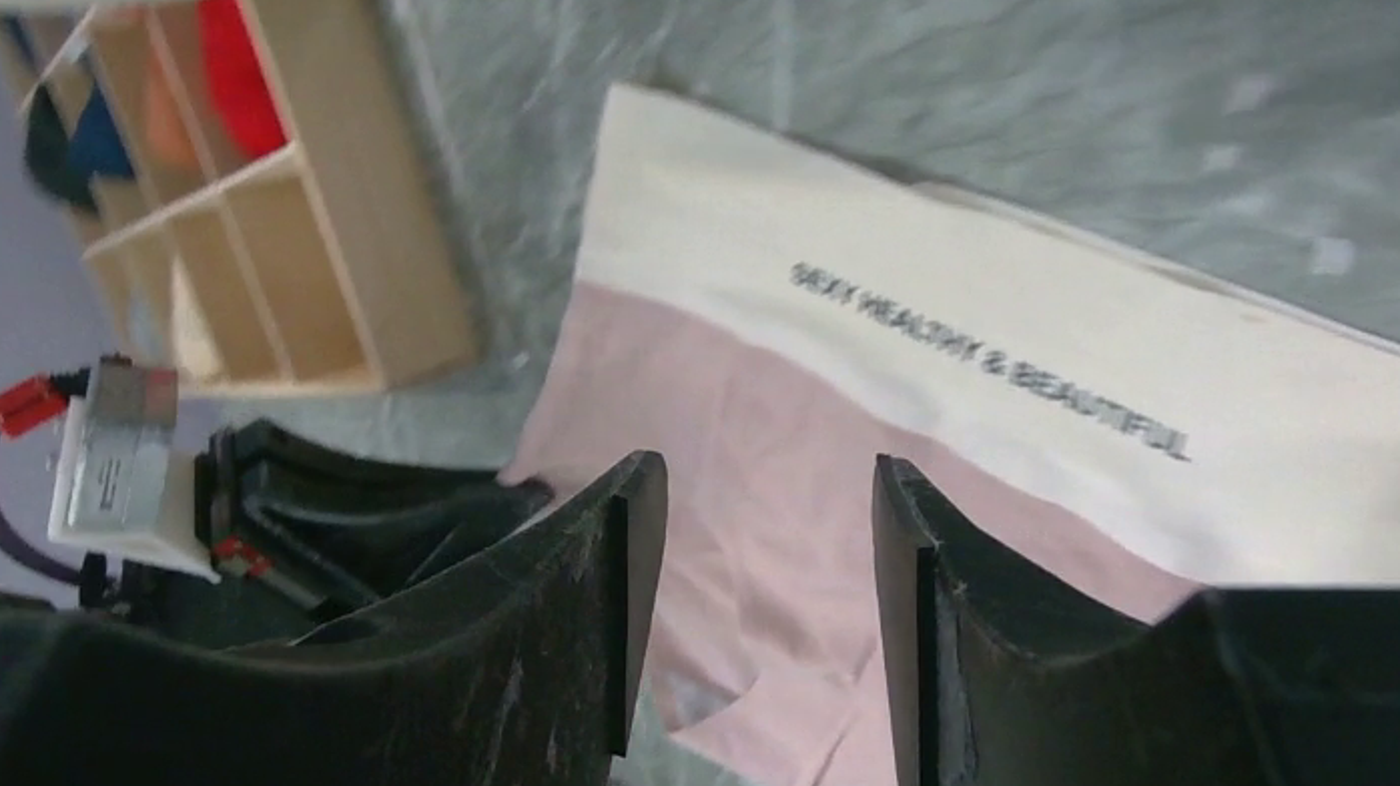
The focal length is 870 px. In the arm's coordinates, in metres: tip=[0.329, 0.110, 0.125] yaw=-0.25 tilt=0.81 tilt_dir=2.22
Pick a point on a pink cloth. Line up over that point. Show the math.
Pink cloth: at (767, 652)
Going straight down, the gripper lands at: (1059, 304)
Gap right in the image ~ -0.108 m
Gap up in the image ~ -0.175 m
Image right, in the arm's axes = (cos(yaw), sin(yaw)) = (cos(-0.25), sin(-0.25)) = (0.969, -0.247)
Image up, in the arm's axes = (-sin(yaw), cos(yaw)) = (0.247, 0.969)
Move = gap right * image right + gap up * image up = -0.108 * (0.969, -0.247) + (-0.175) * (0.247, 0.969) = (-0.148, -0.143) m
New position = tip + move = (0.329, 0.110) + (-0.148, -0.143) = (0.181, -0.033) m
Distance to move = sqrt((-0.148)**2 + (-0.143)**2) = 0.206 m
Lined up already (within 0.02 m)? 0.206 >= 0.02, so no
